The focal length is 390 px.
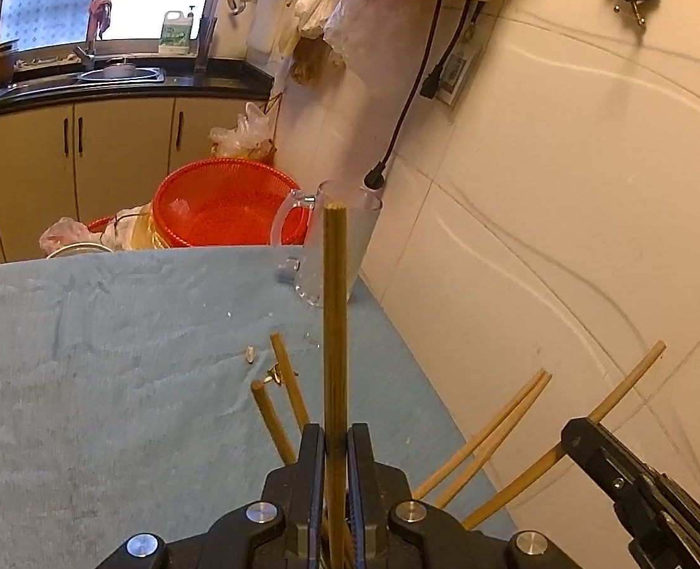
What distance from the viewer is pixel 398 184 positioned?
683mm

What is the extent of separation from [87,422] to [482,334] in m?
0.499

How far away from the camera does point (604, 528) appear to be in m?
0.321

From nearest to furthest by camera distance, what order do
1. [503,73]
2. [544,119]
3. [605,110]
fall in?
1. [605,110]
2. [544,119]
3. [503,73]

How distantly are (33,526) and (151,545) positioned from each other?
0.278 meters

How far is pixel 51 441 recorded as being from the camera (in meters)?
0.247

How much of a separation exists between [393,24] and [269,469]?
2.193 ft

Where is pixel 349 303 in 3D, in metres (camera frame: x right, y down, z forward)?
(0.000, 0.026, 0.533)

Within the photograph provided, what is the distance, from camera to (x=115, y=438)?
0.278 metres

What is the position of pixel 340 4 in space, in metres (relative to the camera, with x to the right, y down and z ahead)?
(-0.010, -0.476, 0.527)

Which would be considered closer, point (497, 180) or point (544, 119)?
point (544, 119)

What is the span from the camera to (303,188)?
1.049 m

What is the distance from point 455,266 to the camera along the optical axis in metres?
0.569

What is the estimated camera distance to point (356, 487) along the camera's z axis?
0.083 m

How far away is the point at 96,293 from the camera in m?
0.403

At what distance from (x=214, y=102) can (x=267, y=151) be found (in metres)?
0.293

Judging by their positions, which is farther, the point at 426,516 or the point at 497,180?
the point at 497,180

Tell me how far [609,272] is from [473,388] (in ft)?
0.884

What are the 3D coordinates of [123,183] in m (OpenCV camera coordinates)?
(-0.828, -0.403, 1.232)

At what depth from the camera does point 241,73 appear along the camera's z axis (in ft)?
4.862

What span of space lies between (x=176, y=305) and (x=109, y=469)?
220 millimetres

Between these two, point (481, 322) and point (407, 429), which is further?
point (481, 322)

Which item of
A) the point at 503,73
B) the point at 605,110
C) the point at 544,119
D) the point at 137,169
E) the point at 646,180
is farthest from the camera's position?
the point at 137,169
